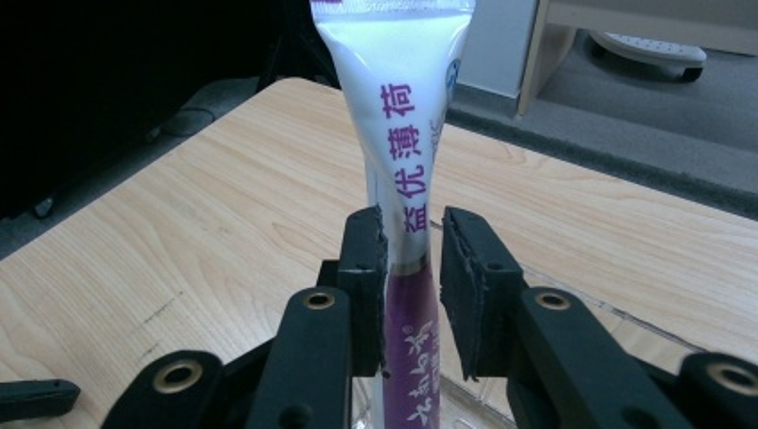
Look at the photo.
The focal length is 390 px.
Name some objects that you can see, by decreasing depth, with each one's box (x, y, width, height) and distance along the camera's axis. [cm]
- white plastic device: [590, 32, 116, 50]; 140.6 cm
- clear plastic tray: [352, 227, 351, 202]; 20.6 cm
- black plastic part: [440, 207, 87, 172]; 8.9 cm
- black plastic part: [104, 350, 123, 79]; 6.5 cm
- black plastic part: [245, 286, 107, 143]; 6.3 cm
- black plastic part: [517, 288, 175, 141]; 6.3 cm

